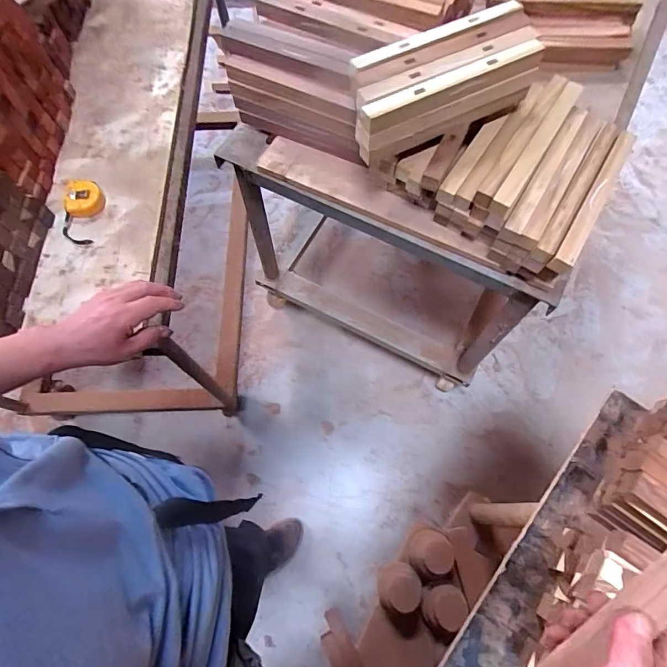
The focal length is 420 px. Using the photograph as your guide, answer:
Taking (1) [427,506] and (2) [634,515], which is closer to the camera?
(2) [634,515]

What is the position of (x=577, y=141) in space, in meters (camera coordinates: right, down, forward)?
(0.441, -0.348, 0.752)

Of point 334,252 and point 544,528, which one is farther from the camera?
point 334,252

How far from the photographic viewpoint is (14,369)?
1.472 ft

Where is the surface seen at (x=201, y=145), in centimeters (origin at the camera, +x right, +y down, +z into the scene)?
(-55.3, -78.6, 173.7)

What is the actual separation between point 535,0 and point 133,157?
3.031 ft

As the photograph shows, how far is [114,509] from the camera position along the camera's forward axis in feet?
1.083

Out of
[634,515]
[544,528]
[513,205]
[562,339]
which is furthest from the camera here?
[562,339]

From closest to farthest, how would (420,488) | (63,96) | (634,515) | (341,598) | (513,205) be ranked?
(634,515) → (513,205) → (63,96) → (341,598) → (420,488)

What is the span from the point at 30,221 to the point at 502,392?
1.351 meters

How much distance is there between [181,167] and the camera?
2.837 feet

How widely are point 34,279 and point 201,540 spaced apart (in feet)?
1.951

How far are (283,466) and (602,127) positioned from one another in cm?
116.5

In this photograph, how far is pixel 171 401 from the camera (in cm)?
120.2

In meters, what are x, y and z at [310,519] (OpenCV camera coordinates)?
(-0.070, 0.557, 1.246)

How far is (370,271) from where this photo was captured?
1.599m

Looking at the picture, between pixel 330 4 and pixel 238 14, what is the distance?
1193mm

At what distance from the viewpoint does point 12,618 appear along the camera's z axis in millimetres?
203

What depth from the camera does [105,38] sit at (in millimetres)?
956

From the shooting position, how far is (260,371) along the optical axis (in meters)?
1.430

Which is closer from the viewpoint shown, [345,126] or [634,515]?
[634,515]

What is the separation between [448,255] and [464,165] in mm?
160

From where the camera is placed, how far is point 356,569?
120.0cm
